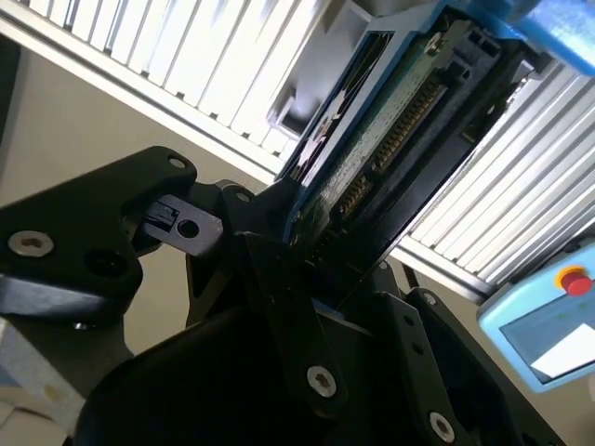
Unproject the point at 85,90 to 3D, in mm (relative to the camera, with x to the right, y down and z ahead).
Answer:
(-698, -433, 1210)

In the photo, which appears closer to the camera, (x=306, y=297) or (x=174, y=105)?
(x=306, y=297)

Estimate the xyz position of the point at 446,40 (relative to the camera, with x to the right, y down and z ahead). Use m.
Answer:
(0.041, -0.049, 0.098)

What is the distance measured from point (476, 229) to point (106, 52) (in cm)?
47.7

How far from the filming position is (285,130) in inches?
16.13

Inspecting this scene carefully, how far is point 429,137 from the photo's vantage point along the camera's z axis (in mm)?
100

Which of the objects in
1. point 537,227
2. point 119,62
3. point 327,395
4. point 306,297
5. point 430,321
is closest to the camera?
point 327,395

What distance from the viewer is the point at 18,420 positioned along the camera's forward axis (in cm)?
202.3

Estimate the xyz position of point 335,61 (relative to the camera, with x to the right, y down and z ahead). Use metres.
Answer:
(0.039, -0.159, 0.365)

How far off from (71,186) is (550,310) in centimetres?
56.8

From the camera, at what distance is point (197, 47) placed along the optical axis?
37.9 centimetres

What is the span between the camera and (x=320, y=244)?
113 mm

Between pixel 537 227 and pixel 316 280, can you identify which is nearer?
pixel 316 280

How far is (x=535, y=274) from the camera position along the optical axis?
0.457 meters

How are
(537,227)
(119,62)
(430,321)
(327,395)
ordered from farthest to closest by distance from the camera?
(537,227) > (119,62) > (430,321) > (327,395)

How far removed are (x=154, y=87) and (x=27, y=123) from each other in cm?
120.0

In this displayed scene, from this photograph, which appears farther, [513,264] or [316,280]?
[513,264]

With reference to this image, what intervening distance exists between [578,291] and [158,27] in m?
0.559

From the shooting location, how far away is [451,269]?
502 millimetres

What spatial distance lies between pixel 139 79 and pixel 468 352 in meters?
0.414

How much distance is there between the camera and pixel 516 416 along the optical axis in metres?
0.085

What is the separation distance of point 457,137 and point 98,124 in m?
1.416

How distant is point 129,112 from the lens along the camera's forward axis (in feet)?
4.080
